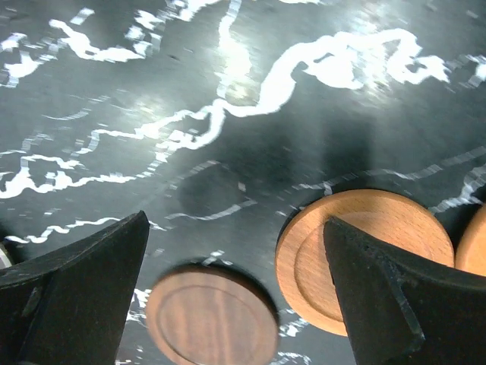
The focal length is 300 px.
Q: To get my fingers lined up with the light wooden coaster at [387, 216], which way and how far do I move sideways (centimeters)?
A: 7.4 centimeters right.
